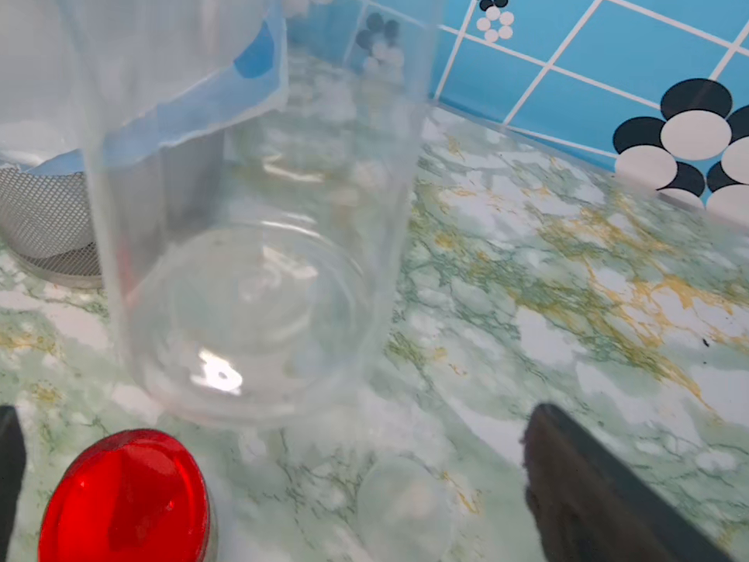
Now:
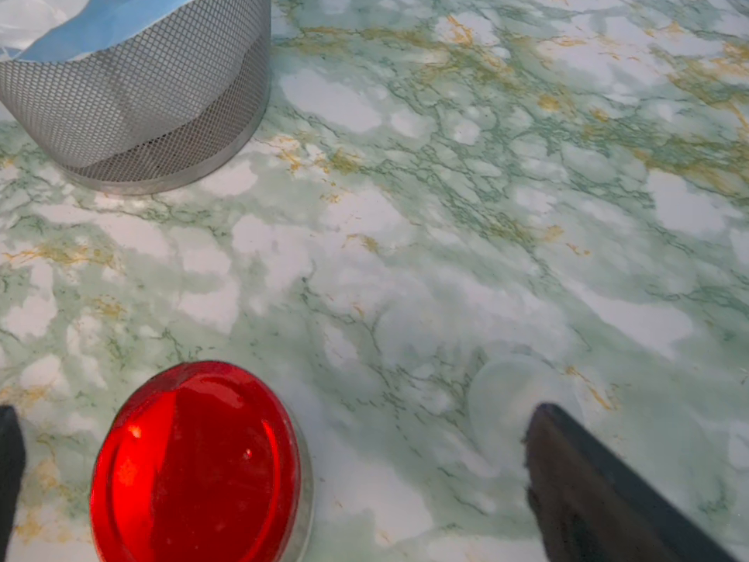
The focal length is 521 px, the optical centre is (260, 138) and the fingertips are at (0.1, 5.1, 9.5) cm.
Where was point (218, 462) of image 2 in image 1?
[146, 518]
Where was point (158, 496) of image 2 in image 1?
[97, 538]
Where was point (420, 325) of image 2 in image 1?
[324, 428]
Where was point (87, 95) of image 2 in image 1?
[64, 201]
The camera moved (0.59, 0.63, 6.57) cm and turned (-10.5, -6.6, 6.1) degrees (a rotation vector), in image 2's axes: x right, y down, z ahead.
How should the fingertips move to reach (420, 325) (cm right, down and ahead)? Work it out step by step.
In image 1: (324, 428)
Lens distortion: small, but non-square pixels can throw off triangulation
Depth: about 31.0 cm
Right of the camera: about 9.5 cm
Down from the camera: about 10.4 cm
From the fingertips = (right, down, depth) - fingertips = (9.5, 10.4, 31.0) - (0.1, 5.1, 9.5) = (9.4, 5.3, 21.5) cm
Between the fingers? no
